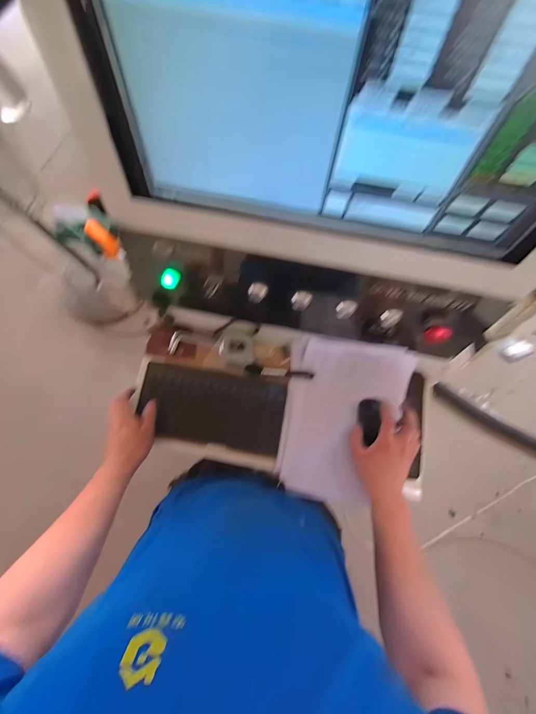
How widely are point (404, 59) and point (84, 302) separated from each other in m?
1.597

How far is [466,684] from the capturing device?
34.1cm

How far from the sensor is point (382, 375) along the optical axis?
1.907 feet

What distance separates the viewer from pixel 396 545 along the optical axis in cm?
46.1

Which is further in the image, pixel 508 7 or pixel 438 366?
pixel 438 366

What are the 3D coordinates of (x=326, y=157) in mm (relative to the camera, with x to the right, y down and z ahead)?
(65, -221, 329)

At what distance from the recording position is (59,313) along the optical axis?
5.070 ft

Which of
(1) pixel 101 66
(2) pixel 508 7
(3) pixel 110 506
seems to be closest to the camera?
(2) pixel 508 7

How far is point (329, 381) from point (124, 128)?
0.490 metres

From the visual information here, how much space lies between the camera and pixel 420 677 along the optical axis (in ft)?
1.158

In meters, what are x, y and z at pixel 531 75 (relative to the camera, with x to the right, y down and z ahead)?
(0.216, -0.231, 0.244)

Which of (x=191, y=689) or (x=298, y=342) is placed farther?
(x=298, y=342)

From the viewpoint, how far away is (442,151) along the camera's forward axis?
0.303 metres

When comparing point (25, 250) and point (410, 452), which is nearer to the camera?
point (410, 452)

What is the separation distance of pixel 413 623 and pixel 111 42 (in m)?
0.746

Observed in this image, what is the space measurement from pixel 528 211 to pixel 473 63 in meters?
0.171

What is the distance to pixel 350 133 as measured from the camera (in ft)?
0.997

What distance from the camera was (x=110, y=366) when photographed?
1.743 m

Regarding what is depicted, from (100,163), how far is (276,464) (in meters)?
0.537

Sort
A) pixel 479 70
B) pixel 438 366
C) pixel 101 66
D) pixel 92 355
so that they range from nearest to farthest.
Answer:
1. pixel 479 70
2. pixel 101 66
3. pixel 438 366
4. pixel 92 355

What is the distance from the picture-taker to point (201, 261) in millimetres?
465

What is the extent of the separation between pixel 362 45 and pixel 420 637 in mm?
643

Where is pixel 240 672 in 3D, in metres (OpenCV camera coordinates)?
(-0.031, 0.355, 0.335)
